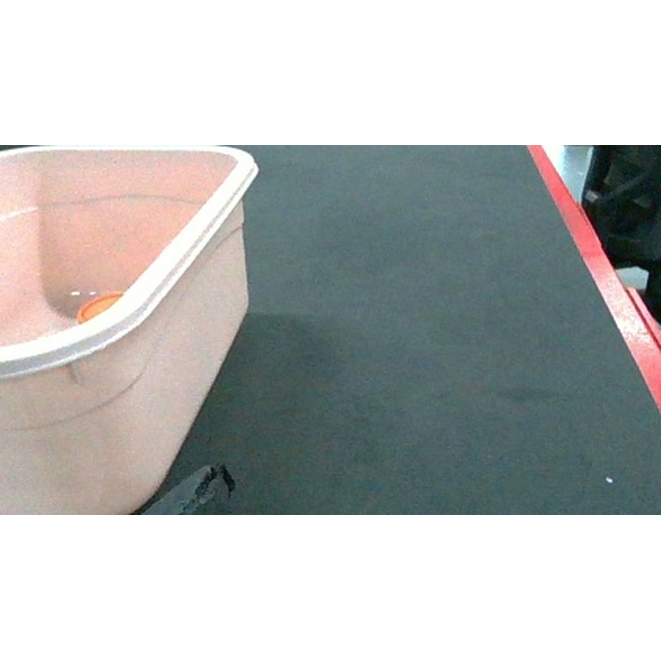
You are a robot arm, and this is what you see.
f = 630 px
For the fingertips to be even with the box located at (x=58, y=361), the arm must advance 5.7 inches.
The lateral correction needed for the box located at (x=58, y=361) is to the left.
